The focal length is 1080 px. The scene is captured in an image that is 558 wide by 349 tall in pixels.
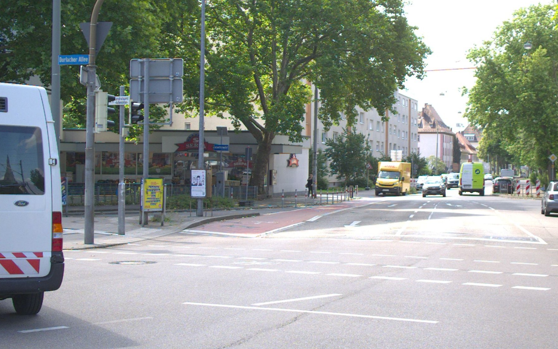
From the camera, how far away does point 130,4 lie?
124 ft

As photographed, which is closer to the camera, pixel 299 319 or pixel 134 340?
pixel 134 340

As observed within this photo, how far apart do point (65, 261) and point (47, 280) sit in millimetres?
231

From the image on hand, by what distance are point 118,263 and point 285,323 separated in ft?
23.6

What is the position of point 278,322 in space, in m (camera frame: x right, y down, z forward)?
(0.00, 1.44, 10.58)

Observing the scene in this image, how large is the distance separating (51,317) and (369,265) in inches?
301

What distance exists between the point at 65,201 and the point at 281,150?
63.3m

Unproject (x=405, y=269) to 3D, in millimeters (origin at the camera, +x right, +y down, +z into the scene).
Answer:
(1958, 1461, 16689)

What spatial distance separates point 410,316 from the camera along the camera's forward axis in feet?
36.4

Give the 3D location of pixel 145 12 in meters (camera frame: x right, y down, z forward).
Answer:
(-4.71, -5.65, 37.92)

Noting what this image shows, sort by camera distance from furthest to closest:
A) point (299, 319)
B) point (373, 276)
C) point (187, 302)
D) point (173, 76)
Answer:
1. point (173, 76)
2. point (373, 276)
3. point (187, 302)
4. point (299, 319)

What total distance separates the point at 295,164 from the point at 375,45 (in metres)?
16.0

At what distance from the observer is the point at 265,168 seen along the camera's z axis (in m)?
66.2

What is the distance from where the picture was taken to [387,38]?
5698 centimetres

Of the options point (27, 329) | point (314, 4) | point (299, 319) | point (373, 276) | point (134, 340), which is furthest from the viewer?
point (314, 4)

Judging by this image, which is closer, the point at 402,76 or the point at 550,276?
the point at 550,276

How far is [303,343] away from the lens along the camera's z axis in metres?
9.39

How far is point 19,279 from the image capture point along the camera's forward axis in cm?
968

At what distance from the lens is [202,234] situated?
2589 cm

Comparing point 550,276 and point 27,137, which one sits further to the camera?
point 550,276

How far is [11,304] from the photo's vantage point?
1007cm

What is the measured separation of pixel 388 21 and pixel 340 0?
9.64 ft

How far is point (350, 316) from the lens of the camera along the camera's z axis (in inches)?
436
